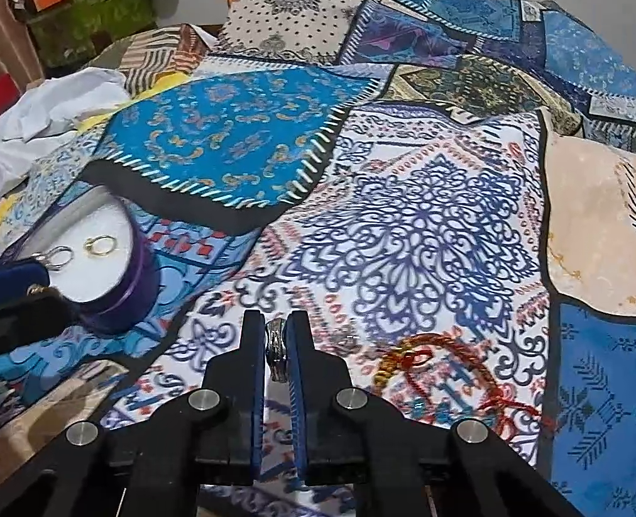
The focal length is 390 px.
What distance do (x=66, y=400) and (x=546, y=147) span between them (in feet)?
1.081

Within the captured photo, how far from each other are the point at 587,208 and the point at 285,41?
1.609 ft

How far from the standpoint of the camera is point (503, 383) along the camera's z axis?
5.68 inches

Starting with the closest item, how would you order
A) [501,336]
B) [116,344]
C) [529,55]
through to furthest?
[501,336], [116,344], [529,55]

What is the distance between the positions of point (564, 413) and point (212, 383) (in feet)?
0.464

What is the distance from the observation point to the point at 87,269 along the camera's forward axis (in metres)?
0.206

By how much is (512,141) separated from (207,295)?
215 millimetres

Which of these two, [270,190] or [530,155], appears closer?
[530,155]

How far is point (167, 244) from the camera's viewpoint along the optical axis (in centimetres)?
24.9

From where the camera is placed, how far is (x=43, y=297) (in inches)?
4.39

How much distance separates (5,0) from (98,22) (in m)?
0.553

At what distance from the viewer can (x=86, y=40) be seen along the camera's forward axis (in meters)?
1.162

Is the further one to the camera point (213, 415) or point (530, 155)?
point (530, 155)

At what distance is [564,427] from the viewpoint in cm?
12.6

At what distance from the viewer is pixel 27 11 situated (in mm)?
1037

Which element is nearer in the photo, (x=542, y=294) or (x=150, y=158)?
(x=542, y=294)

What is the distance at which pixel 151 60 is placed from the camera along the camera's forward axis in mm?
916

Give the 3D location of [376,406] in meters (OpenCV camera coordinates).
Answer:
(0.013, 0.032, 0.081)

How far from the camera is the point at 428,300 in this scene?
0.166 meters

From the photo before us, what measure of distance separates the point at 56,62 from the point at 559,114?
72.89 inches

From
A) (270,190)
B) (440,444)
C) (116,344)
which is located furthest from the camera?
(270,190)

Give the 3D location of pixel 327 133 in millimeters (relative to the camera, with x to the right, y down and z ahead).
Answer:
(9, -100, 300)

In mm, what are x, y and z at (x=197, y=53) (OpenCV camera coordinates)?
(-314, -551, 902)
